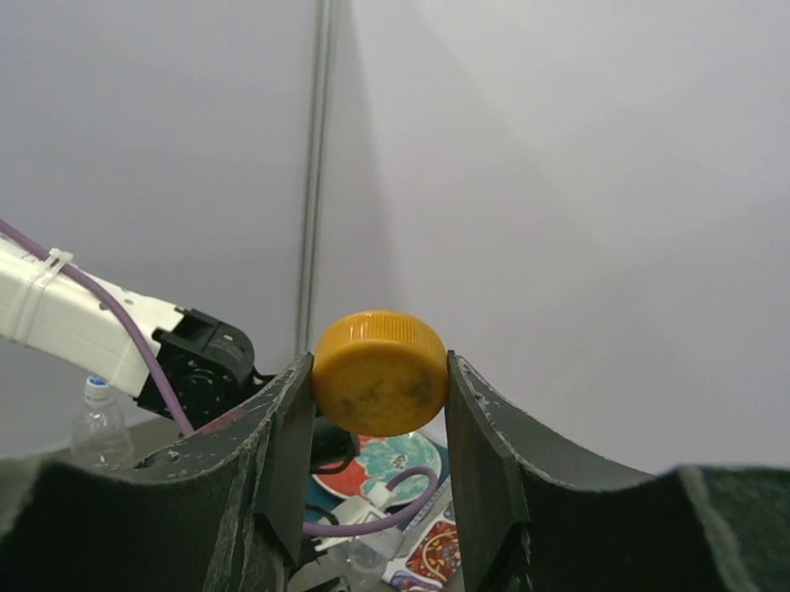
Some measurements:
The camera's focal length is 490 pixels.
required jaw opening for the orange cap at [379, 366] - 4 centimetres
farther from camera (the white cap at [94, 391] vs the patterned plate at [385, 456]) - The patterned plate
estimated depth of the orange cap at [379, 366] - 13 centimetres
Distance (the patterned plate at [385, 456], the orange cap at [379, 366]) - 72 centimetres
